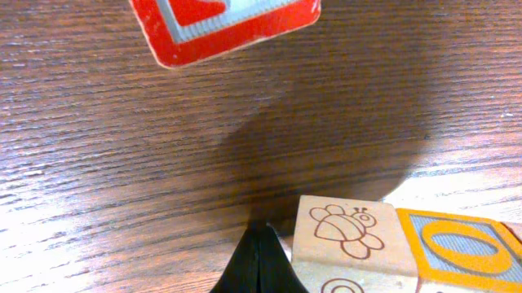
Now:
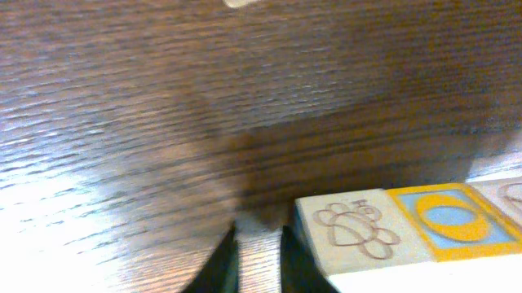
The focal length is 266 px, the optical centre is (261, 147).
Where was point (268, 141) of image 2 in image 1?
[214, 183]
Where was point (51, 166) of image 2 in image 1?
out of view
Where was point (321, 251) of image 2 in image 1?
moved
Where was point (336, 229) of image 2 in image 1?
moved
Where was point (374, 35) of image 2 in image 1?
[315, 87]
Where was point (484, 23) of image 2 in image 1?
[418, 78]
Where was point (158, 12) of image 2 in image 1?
[101, 63]
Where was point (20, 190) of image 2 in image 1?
out of view
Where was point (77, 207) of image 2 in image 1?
[11, 247]
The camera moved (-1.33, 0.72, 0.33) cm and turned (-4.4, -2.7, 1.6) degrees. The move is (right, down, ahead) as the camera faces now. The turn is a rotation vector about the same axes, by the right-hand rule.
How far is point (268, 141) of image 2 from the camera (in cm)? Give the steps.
Match in image 1: (214, 183)
Lens distortion: small
With the camera's turn undone = (214, 183) rotated by (4.4, 2.7, -1.6) degrees = (228, 163)
Disparity in x = 228 − 268 = -40 px
Pixels from centre = 228 − 261 = -33 px
Depth = (focal length × move right − pixels from centre × move ahead) ÷ disparity = (266 × (-1.33) − (-33) × 0.33) ÷ (-40) = (-353.78 − (-10.89)) ÷ (-40) = -342.89 ÷ (-40) = 8.6 cm
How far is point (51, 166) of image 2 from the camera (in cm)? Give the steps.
Match in image 1: out of view, so can't triangulate
Depth ≈ 7.2 cm
